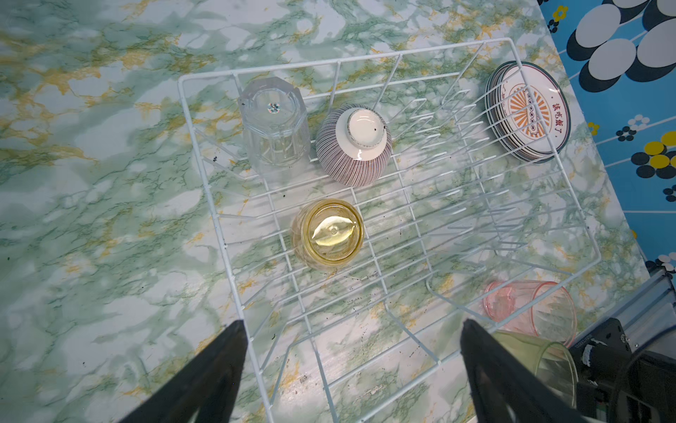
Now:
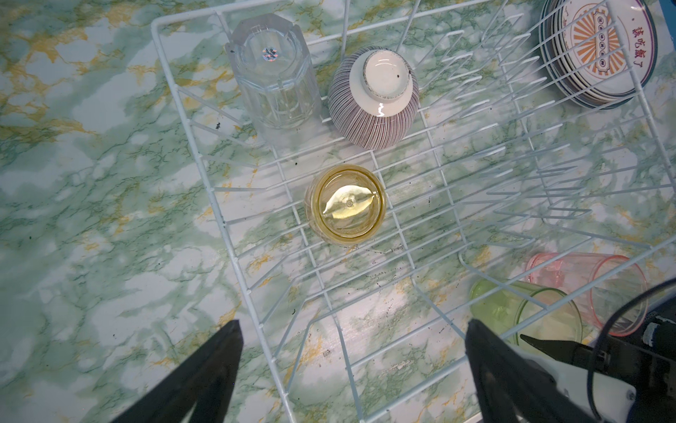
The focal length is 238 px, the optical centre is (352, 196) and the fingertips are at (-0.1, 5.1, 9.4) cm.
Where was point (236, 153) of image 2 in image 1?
[229, 184]
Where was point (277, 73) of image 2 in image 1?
[279, 124]
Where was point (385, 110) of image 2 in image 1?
[363, 155]
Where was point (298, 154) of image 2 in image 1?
[286, 188]
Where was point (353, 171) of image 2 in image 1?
[337, 204]
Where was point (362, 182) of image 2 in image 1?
[344, 214]
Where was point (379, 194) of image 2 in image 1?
[359, 225]
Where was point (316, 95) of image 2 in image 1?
[307, 140]
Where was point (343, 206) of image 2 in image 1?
[328, 234]
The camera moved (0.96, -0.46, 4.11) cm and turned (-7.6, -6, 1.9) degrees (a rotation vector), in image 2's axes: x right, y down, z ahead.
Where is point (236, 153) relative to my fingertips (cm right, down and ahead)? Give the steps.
Match in image 1: (229, 184)
Lens distortion: small
With the camera's turn undone = (229, 184) rotated by (7.6, 6, -1.9) degrees = (257, 157)
Disparity in x = 257 − 236 = 21 px
Pixels from centre = 257 − 352 = -95 px
Depth = (focal length × move right − pixels from centre × move ahead) / disparity = (238 × 0.96 − (-95) × 4.11) / 21 = (228.48 − (-390.45)) / 21 = 618.93 / 21 = 29.5 cm
Right of the camera ≈ -14.5 cm
Down from the camera ≈ -5.0 cm
Offset = (right, down, depth) − fingertips = (-14.5, -5.0, 29.5) − (-0.1, 5.1, 9.4) = (-14.4, -10.1, 20.1) cm
Is that point where the fingertips would close? no
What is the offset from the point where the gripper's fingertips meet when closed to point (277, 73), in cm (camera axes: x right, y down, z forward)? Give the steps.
Match in image 1: (279, 124)
Lens distortion: small
With the camera's turn undone = (279, 124) rotated by (7.6, 6, -1.9) degrees = (300, 93)
Disparity in x = 300 − 277 = 23 px
Pixels from centre = 300 − 352 = -52 px
Depth = (focal length × move right − pixels from centre × move ahead) / disparity = (238 × 0.96 − (-52) × 4.11) / 23 = (228.48 − (-213.72)) / 23 = 442.2 / 23 = 19.2 cm
Right of the camera ≈ -6.1 cm
Down from the camera ≈ -9.3 cm
Offset = (right, down, depth) − fingertips = (-6.1, -9.3, 19.2) − (-0.1, 5.1, 9.4) = (-6.0, -14.4, 9.8) cm
Is that point where the fingertips would close? no
